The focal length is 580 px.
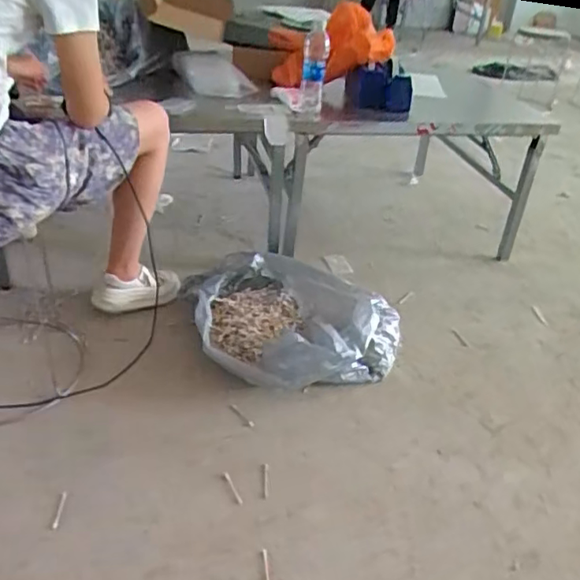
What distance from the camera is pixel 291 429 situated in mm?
1246

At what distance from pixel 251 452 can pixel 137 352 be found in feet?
1.324

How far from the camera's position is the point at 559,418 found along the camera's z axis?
1.341m

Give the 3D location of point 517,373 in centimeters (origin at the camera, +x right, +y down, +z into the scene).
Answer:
(57.6, 21.1, 148.2)

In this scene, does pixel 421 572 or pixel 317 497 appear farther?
pixel 317 497

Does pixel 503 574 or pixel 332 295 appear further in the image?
pixel 332 295

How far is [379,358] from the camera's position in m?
1.378

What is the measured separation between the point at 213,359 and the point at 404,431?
45.4 centimetres

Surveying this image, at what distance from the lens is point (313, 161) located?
2.344 meters

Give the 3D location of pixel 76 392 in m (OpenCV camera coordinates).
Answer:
(-0.458, 0.219, 1.252)

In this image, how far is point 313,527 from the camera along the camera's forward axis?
3.436 feet

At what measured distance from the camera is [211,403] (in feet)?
4.203

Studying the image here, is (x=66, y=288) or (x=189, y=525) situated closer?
(x=189, y=525)

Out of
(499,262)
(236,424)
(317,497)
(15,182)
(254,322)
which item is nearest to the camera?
(15,182)

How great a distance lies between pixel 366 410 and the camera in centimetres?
131.1

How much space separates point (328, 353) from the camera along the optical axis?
49.51 inches

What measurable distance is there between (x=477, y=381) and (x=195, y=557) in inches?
32.06

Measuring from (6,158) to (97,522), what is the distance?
631 mm

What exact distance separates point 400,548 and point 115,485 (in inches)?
21.04

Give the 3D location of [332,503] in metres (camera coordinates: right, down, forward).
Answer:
(0.079, 0.402, 1.100)

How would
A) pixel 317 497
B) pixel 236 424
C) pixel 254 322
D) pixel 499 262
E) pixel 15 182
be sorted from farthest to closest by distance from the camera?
1. pixel 499 262
2. pixel 254 322
3. pixel 236 424
4. pixel 317 497
5. pixel 15 182

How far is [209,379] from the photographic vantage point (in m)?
1.340

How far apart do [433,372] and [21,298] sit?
1078 millimetres
